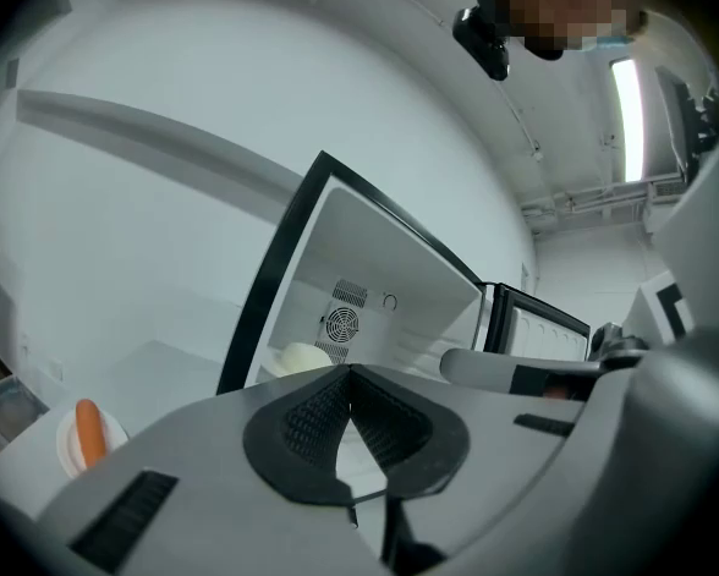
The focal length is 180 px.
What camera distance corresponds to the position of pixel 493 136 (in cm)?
129.8

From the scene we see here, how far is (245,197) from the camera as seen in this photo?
580mm

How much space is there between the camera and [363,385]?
0.096 meters

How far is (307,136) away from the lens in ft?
1.790

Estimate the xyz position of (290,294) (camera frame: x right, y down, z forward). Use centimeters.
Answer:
(-13.8, 1.3, 35.4)

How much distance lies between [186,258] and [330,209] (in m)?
0.627

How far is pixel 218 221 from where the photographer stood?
53.8 centimetres

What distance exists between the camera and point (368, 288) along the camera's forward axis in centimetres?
45.3

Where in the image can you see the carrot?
[88, 431]

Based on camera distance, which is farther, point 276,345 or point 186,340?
point 186,340

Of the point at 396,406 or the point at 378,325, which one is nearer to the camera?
the point at 396,406

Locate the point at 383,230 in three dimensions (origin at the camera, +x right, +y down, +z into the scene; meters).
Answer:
(0.032, -0.077, 0.239)

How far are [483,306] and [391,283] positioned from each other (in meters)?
0.219

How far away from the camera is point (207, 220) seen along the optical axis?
0.517 metres

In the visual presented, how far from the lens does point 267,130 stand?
1.541 feet

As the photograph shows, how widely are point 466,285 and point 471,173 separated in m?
1.388

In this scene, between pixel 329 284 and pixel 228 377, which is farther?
pixel 329 284

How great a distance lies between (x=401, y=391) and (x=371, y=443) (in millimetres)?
49
